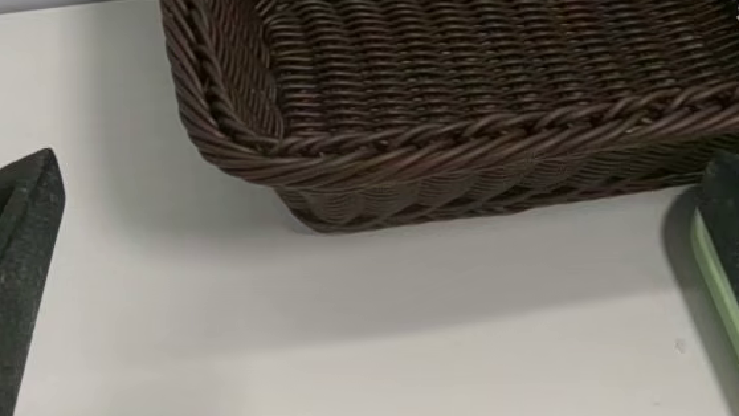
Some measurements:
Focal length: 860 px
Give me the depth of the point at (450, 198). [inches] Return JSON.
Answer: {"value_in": 13.6}
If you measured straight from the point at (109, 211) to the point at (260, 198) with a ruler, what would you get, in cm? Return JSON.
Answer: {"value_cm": 6.7}
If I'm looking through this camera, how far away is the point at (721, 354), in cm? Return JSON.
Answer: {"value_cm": 33.8}
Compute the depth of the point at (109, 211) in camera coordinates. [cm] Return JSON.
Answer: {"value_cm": 36.8}
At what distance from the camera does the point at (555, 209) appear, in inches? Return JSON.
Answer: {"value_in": 14.7}
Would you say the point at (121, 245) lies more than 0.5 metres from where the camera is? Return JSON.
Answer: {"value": false}
